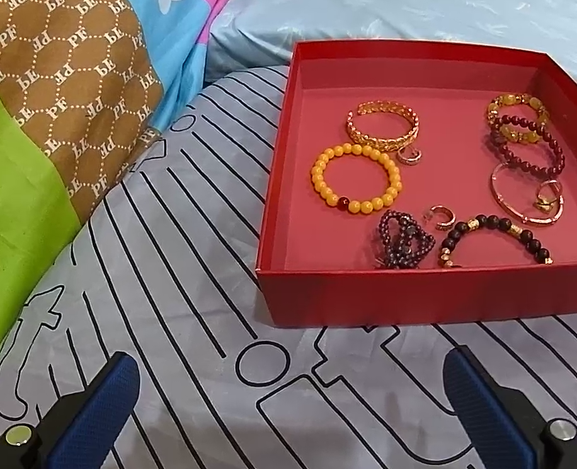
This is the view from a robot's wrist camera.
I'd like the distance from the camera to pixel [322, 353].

Close to 18.0 cm.

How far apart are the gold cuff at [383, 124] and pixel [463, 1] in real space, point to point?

Around 29.2 cm.

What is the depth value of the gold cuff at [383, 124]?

I'd estimate 29.0 cm.

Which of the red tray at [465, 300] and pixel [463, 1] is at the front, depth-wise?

The closer one is the red tray at [465, 300].

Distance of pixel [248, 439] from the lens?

It's about 15.6 cm away.

